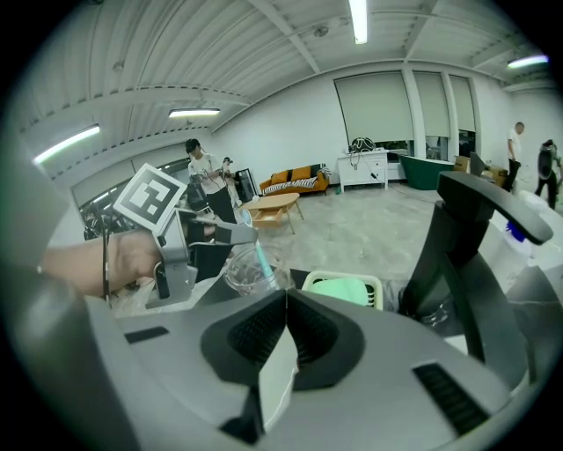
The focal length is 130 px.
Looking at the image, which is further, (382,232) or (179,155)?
(179,155)

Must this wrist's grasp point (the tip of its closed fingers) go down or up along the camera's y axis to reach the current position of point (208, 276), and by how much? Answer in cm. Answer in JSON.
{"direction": "down", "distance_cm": 3.0}

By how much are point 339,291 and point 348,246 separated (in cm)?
130.1

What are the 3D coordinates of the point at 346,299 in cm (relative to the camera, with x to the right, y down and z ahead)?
(8.6, 10.5, 16.5)

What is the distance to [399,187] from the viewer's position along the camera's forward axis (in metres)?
2.215

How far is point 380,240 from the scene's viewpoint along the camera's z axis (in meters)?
1.245

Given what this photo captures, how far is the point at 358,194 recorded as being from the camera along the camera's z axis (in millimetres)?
2428

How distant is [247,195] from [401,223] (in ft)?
12.882

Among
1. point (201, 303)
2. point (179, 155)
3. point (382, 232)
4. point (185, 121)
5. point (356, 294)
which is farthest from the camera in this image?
point (179, 155)

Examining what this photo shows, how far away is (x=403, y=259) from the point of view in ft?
3.109

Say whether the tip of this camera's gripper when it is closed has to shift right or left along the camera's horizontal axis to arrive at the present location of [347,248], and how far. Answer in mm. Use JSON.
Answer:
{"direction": "right", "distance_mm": 653}

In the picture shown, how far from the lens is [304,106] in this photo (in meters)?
2.529

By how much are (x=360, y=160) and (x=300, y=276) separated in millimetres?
2783

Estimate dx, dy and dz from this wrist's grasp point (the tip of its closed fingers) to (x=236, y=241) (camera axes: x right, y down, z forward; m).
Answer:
(-0.065, -0.029, 0.083)

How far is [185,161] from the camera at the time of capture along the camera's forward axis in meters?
3.377

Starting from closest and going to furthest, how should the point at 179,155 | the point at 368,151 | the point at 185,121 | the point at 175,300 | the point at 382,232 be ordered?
the point at 175,300
the point at 382,232
the point at 368,151
the point at 185,121
the point at 179,155

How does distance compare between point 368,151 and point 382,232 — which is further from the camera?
point 368,151

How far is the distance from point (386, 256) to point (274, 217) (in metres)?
1.253

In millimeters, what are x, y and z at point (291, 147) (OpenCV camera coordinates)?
(173, -2045, 3191)

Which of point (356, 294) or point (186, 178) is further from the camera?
point (186, 178)

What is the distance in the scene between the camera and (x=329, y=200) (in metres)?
2.545

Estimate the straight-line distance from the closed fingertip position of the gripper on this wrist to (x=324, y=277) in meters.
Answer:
0.144

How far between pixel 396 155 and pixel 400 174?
47.3 cm

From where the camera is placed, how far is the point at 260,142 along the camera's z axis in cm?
340.5

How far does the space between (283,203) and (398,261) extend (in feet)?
4.558

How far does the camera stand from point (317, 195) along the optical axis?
2.937 meters

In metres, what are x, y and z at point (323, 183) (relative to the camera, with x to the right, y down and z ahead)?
(0.819, -0.899, 2.717)
